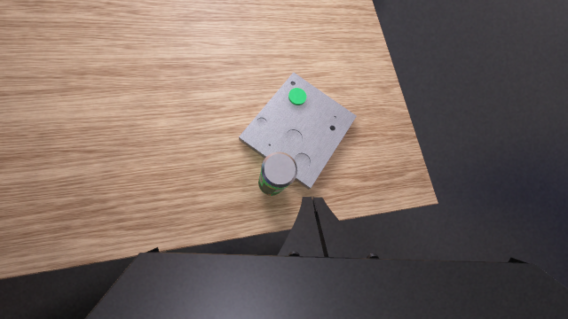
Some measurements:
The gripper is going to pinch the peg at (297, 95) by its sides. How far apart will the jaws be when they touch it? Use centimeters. 4.0
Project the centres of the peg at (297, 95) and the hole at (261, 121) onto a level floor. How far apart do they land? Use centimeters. 10.2
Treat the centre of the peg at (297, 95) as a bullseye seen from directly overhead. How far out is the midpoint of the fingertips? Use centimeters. 25.0
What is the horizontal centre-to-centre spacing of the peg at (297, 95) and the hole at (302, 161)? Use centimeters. 14.8
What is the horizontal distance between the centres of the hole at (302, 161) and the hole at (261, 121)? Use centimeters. 11.9
